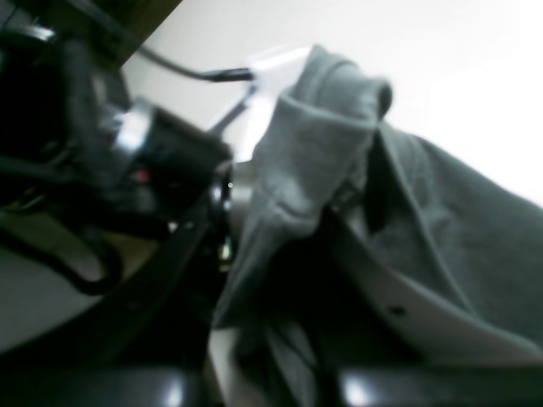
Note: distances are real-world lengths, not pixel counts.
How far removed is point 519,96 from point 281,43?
21.6 centimetres

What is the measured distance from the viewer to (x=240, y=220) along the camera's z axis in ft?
0.312

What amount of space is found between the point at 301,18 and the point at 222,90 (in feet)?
0.365

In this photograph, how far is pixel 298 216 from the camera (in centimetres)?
8.6

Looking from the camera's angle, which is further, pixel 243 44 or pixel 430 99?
pixel 243 44

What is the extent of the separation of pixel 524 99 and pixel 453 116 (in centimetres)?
3.9

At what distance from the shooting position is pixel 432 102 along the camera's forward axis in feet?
0.769

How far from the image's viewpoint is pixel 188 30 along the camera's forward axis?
41.9 cm

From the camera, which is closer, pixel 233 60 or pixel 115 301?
pixel 115 301

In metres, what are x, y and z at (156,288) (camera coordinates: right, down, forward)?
(-0.024, 0.017, 0.063)

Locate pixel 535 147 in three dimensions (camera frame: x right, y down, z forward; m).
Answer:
(0.163, -0.034, 0.197)

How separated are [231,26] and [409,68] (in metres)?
0.227

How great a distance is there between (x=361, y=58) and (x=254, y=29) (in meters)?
0.146

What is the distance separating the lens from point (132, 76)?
0.461 meters

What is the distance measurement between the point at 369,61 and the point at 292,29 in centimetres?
10.1

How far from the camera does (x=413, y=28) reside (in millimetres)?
256

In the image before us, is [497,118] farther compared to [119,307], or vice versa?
[497,118]

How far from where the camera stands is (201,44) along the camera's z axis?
39.6 cm

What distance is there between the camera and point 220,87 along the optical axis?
0.357m

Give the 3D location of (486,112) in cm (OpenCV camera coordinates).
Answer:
(14.5, -6.2, 21.5)

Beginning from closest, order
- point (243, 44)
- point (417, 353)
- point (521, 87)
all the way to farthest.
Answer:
point (417, 353)
point (521, 87)
point (243, 44)

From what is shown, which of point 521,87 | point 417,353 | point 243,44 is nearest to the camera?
point 417,353

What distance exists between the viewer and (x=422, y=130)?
0.233 m
